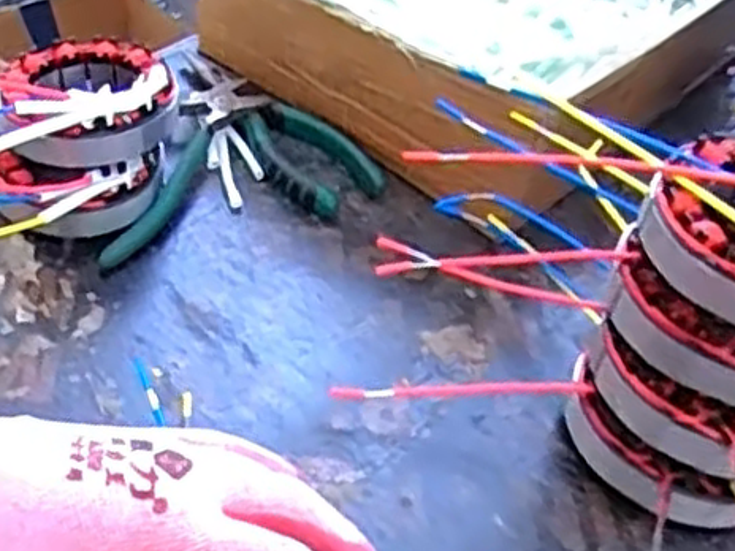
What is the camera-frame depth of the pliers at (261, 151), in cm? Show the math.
Edge pixels: (184, 69), (376, 198)
Actual size across the line of sight ≈ 12.9 cm
Size in the image = √((376 - 184)² + (198 - 69)²) = 231 px
Focal length ≈ 1000 px
Depth = focal length × actual size / size in the image = 1000 × 12.9 / 231 = 55.8 cm
